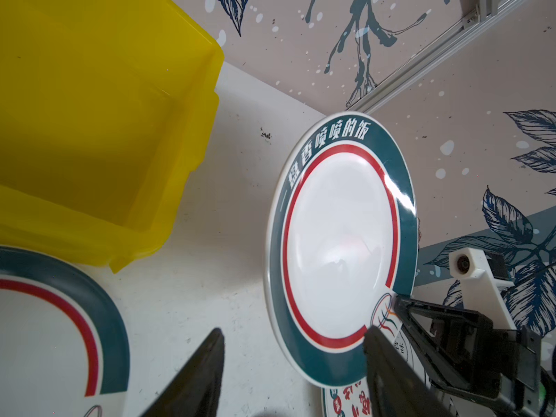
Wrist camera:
depth of the teal-rimmed plate at (340, 245)
Measure in m. Return JSON.
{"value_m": 0.198}
What's the distance from my viewpoint to point (325, 261), in m? Return JSON.
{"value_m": 0.186}
Tell me if point (409, 322) is nearer to the camera than 0.5 meters. Return JSON.
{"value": true}
Tell me how far it is between the teal-rimmed plate at (340, 245) and point (316, 374). Measure in m. Return JSON.
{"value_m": 0.089}
For this image, is the camera closer to point (489, 102) or not, when compared with point (285, 303)? Return JSON.
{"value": false}
How far away from the viewer does point (316, 374) sit, in m? Return JSON.
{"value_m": 0.154}
What's the distance from my viewpoint to point (293, 93), in m? Return JSON.
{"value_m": 0.602}
Can you estimate how far point (409, 322) is from point (285, 303), in m? Return JSON.
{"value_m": 0.152}
